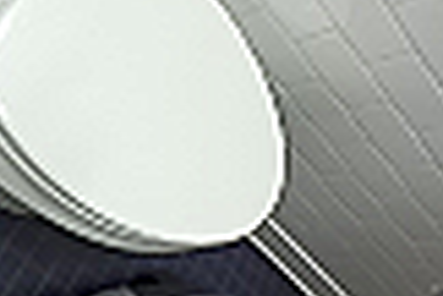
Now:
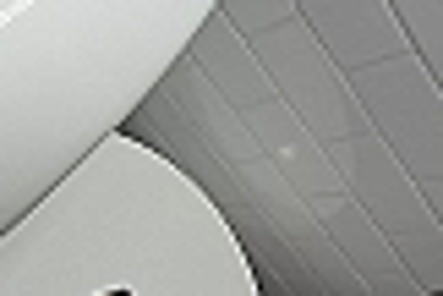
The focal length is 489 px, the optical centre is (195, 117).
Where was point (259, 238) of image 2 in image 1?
[269, 44]
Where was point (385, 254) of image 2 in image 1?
[395, 33]
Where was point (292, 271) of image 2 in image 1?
[303, 82]
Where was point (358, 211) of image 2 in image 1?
out of view
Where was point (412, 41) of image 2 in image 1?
out of view
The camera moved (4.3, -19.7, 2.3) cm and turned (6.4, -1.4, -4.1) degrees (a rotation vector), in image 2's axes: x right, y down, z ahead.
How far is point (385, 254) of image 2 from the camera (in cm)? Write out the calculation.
Match in image 1: (395, 33)
Lens distortion: small
Corrected for the turn = (395, 33) rotated by (-6.4, 1.4, 4.1) degrees = (410, 103)
Shift in y = 103 - 254 = -151 px
Pixels from centre = 103 - 117 = -14 px
Depth = (focal length * move down - pixels from centre * move ahead) / shift = (489 * (-19.7) - (-14) * 2.3) / (-151) = (-9633.3 - (-32.2)) / (-151) = -9601.1 / (-151) = 63.6 cm
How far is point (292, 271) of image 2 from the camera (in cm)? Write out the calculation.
Match in image 1: (303, 82)
Lens distortion: small
Corrected for the turn = (303, 82) rotated by (-6.4, 1.4, 4.1) degrees = (316, 145)
Shift in y = 145 - 271 = -126 px
Pixels from centre = 145 - 117 = 28 px
Depth = (focal length * move down - pixels from centre * move ahead) / shift = (489 * (-19.7) - 28 * 2.3) / (-126) = (-9633.3 - 64.4) / (-126) = -9697.7 / (-126) = 77.0 cm
